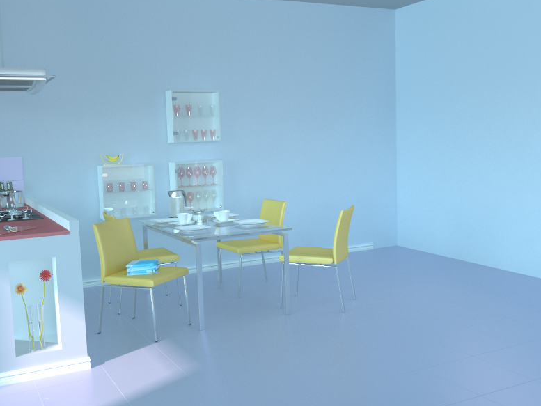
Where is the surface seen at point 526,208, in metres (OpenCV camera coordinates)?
(2.10, 0.05, 5.13)

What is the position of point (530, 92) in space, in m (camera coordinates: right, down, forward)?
(2.09, -0.88, 5.01)

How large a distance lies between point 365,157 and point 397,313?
262cm

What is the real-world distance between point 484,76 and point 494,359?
9.80ft

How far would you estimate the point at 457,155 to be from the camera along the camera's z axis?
5.82 meters

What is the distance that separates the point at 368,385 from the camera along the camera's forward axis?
2.96 metres

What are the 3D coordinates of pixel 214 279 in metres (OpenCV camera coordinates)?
(-0.49, 0.66, 5.34)

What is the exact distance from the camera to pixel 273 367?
10.6 ft

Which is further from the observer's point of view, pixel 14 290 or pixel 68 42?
pixel 68 42

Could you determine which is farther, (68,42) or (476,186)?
(476,186)

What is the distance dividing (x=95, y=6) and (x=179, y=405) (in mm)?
3567

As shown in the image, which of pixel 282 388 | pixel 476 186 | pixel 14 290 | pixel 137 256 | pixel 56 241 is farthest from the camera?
pixel 476 186

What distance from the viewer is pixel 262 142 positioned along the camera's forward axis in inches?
232

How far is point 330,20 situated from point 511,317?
347cm

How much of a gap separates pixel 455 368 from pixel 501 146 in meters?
2.75

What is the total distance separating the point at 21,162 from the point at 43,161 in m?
0.17

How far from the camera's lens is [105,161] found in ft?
17.1

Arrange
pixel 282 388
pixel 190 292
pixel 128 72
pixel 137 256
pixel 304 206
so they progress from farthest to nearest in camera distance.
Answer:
pixel 304 206
pixel 128 72
pixel 190 292
pixel 137 256
pixel 282 388

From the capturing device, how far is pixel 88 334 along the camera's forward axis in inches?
153

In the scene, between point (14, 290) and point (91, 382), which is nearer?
point (91, 382)

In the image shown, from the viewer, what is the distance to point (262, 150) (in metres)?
5.90

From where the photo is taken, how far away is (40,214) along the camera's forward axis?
4.04 m

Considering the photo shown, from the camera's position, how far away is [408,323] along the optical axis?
3927 millimetres
